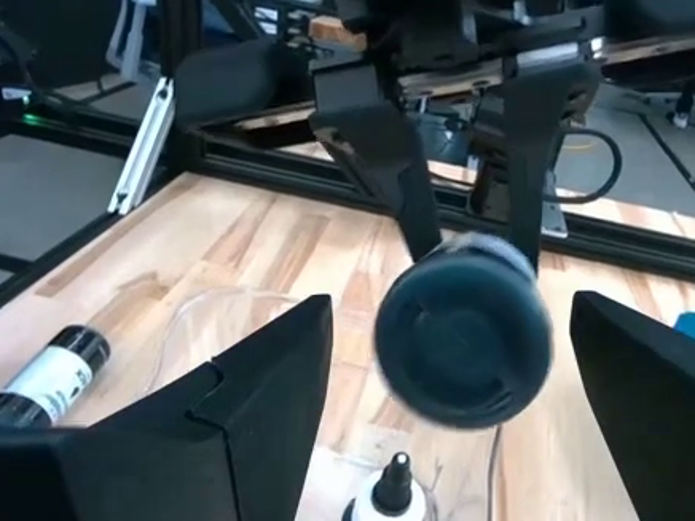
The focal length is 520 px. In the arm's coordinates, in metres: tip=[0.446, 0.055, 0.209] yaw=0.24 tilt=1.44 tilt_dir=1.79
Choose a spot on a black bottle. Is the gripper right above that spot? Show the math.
Black bottle: at (29, 405)
Where the gripper would land: (466, 320)
Offset right in the image ≈ -0.203 m
Offset up in the image ≈ 0.114 m, after correcting for the viewing angle (in raw pixels, the point is below the landing spot)
Image right, in the arm's axes = (cos(yaw), sin(yaw)) = (cos(0.24), sin(0.24)) = (0.971, 0.238)
Image up, in the arm's axes = (-sin(yaw), cos(yaw)) = (-0.238, 0.971)
Move = offset right × image right + offset up × image up = -0.203 × (0.971, 0.238) + 0.114 × (-0.238, 0.971) = (-0.224, 0.062) m
New position = tip + move = (0.446, 0.055) + (-0.224, 0.062) = (0.222, 0.117) m
Length of the move = √((-0.224)² + 0.062²) = 0.232 m
Lined up (within 0.02 m)? 0.232 ≥ 0.02, so no
